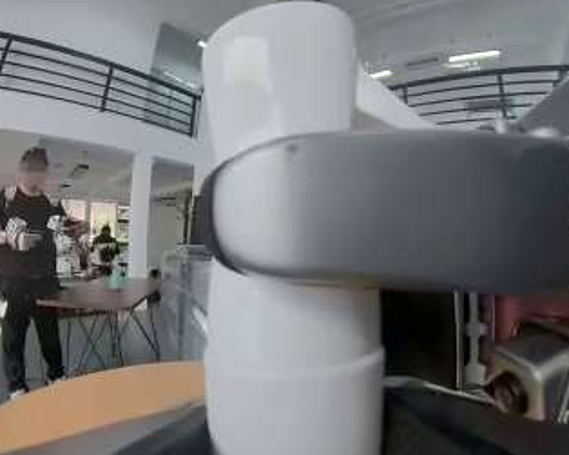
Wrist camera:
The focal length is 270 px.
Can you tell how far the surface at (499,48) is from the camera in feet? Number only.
15.8
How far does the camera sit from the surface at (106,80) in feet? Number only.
12.1
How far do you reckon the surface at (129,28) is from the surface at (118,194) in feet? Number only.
12.9
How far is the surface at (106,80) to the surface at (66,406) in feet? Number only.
15.8
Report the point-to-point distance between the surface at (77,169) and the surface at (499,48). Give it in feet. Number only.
31.3
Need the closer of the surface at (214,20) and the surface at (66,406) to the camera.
surface at (66,406)
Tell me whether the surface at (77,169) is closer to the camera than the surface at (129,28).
No
